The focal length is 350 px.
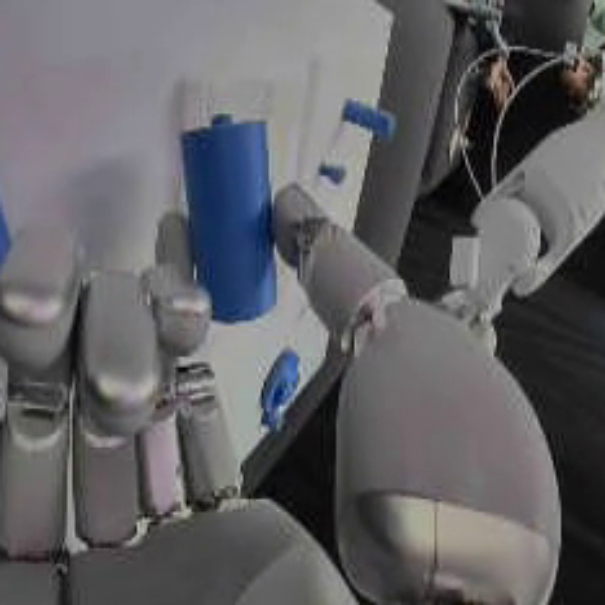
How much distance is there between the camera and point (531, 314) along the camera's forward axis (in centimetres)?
196.3

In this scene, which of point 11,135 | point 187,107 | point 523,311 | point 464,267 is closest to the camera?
point 11,135

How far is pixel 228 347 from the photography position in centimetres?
25.0

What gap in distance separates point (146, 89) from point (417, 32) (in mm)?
413

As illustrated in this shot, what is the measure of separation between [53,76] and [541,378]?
199.2cm

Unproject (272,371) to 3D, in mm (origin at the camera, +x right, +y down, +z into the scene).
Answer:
(-29, 54, 339)

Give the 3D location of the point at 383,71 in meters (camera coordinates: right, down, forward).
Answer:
(0.092, -0.196, 0.337)

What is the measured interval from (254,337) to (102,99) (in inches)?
7.74

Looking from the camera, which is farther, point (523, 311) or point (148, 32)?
point (523, 311)

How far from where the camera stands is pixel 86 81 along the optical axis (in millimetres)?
98

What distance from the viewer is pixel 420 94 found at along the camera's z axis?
500mm

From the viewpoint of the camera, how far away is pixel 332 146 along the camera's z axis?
279 millimetres

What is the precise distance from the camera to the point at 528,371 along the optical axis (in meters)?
1.583

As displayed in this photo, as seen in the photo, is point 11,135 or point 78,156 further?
point 78,156

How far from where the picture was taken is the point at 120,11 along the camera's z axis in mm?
97

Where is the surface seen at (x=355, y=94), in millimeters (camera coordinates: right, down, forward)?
(50, -146, 285)

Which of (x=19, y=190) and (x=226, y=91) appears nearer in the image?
(x=19, y=190)

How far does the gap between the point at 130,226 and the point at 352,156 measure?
0.244 m

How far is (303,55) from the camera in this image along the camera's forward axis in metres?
0.202

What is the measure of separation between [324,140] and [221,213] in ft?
0.559

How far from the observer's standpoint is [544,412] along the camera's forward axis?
1379 mm

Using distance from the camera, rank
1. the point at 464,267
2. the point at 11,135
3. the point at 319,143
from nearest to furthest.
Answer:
the point at 11,135
the point at 319,143
the point at 464,267

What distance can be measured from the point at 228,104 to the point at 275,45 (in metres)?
0.044
